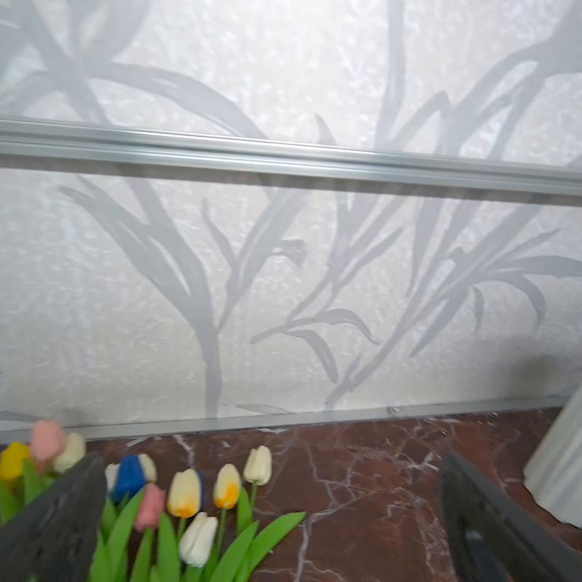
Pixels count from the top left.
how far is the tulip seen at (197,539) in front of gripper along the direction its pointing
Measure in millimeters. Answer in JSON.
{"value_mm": 138}
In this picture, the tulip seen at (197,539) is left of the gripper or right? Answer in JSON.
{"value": "left"}
